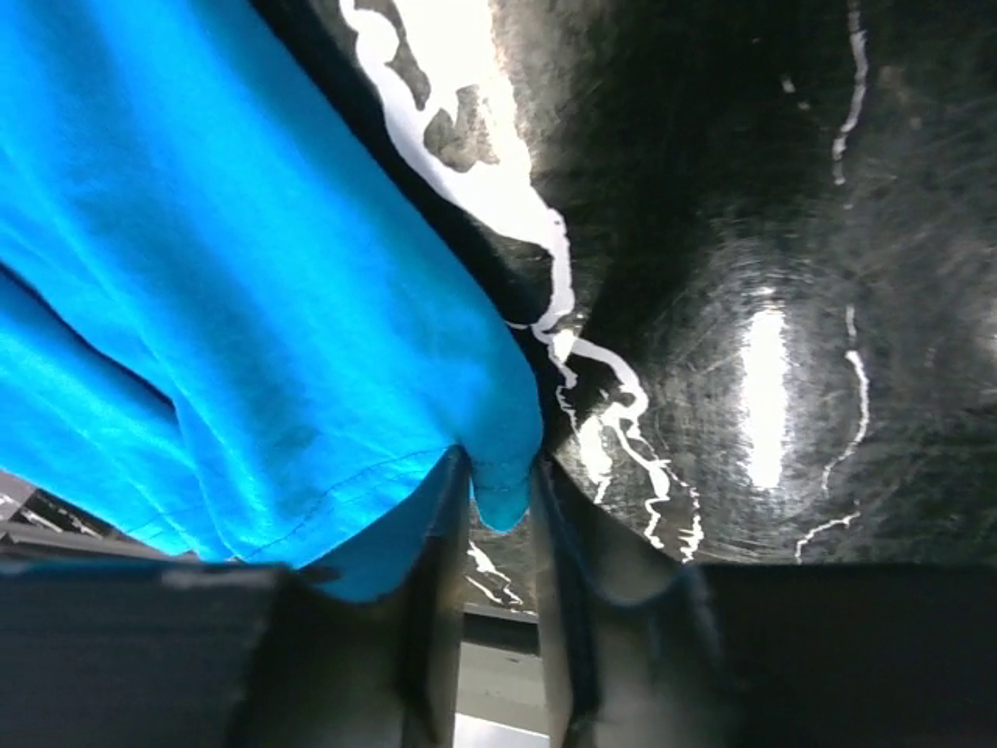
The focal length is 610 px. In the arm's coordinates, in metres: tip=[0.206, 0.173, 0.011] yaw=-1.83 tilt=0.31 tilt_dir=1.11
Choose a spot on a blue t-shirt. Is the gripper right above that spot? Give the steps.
Blue t-shirt: pixel (203, 312)
Where the gripper would land: (497, 460)
Gap right in the picture ~ -0.060 m
Gap up in the picture ~ 0.041 m
Picture right, in the arm's axes = (cos(yaw), sin(yaw)) = (cos(-1.83), sin(-1.83)) = (-0.256, -0.967)
Picture up, in the arm's axes = (-sin(yaw), cos(yaw)) = (0.967, -0.256)
Move = gap right * picture right + gap up * picture up = -0.060 * (-0.256, -0.967) + 0.041 * (0.967, -0.256) = (0.055, 0.048) m
New position = tip + move = (0.206, 0.173) + (0.055, 0.048) = (0.261, 0.221) m
Distance to move = sqrt(0.055**2 + 0.048**2) = 0.073 m
Lined up (within 0.02 m)? 0.073 >= 0.02, so no
